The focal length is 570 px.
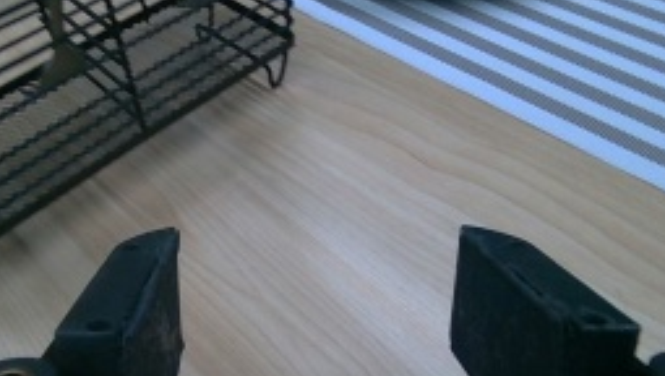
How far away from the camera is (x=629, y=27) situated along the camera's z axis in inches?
14.10

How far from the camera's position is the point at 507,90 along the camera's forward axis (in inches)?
12.52

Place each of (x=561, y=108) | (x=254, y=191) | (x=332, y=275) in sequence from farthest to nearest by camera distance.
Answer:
1. (x=561, y=108)
2. (x=254, y=191)
3. (x=332, y=275)

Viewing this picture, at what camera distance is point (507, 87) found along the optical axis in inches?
12.56

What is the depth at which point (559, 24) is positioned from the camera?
0.359 m

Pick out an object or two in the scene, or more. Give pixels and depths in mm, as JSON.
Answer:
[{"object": "basket", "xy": [19, 61], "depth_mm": 303}]

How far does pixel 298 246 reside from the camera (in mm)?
244

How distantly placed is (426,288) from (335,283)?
0.037 meters

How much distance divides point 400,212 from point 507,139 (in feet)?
0.241

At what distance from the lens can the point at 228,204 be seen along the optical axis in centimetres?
25.8

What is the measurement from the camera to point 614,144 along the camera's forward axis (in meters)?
0.292

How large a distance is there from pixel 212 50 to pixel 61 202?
0.124 m

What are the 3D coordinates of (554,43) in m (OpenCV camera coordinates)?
(0.126, -0.082, 0.347)

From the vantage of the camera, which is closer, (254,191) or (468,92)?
(254,191)

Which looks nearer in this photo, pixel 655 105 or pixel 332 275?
pixel 332 275

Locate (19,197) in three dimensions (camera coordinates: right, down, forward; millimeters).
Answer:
(-140, 4, 241)

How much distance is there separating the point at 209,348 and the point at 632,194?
20.0 centimetres

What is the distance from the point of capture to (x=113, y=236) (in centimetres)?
24.3
